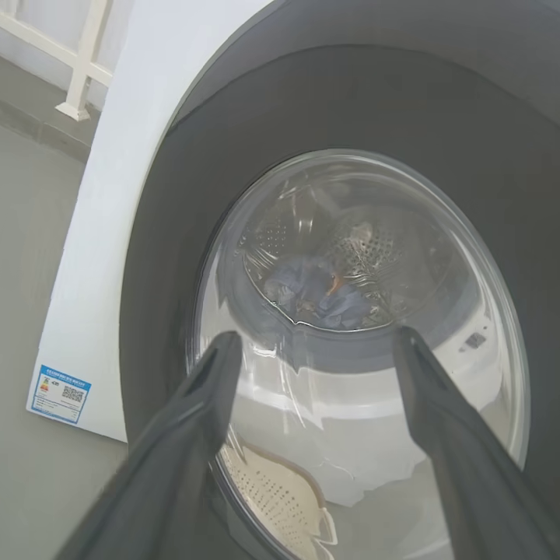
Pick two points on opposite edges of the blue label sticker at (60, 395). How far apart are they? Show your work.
Real size ≈ 6.6 cm
Endpoints: (35, 387), (84, 404)
Size in pixels = √((84 − 35)² + (404 − 387)²) = 52 px
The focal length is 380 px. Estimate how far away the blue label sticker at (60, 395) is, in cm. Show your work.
Depth = focal length × real size / size in pixels = 380 × 6.6 / 52 = 48.2 cm
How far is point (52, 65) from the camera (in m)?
0.944
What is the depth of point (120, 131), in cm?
33.0
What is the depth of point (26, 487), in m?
0.472
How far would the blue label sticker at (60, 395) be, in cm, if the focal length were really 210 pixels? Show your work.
Depth = focal length × real size / size in pixels = 210 × 6.6 / 52 = 26.7 cm
